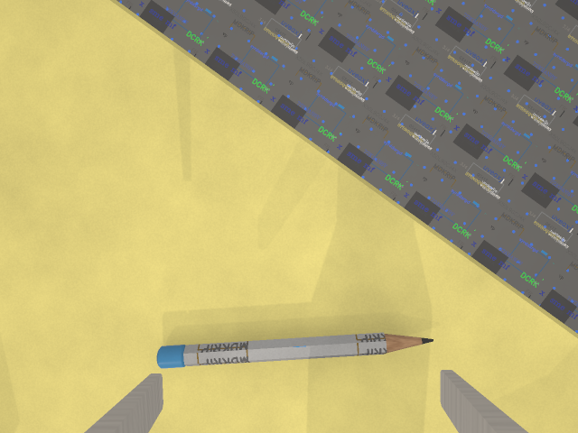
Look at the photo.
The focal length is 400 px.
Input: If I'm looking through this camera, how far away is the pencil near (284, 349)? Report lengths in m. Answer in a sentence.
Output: In camera coordinates, the pencil near (284, 349) has a depth of 0.174 m.
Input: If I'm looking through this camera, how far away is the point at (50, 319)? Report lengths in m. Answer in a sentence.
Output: In camera coordinates, the point at (50, 319) has a depth of 0.188 m.
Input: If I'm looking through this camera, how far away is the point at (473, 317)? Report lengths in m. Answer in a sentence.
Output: In camera coordinates, the point at (473, 317) has a depth of 0.180 m.
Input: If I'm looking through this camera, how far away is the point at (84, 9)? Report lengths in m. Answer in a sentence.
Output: In camera coordinates, the point at (84, 9) has a depth of 0.184 m.
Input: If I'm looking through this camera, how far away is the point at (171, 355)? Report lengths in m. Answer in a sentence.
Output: In camera coordinates, the point at (171, 355) has a depth of 0.176 m.
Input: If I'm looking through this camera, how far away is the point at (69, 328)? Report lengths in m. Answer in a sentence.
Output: In camera coordinates, the point at (69, 328) has a depth of 0.187 m.
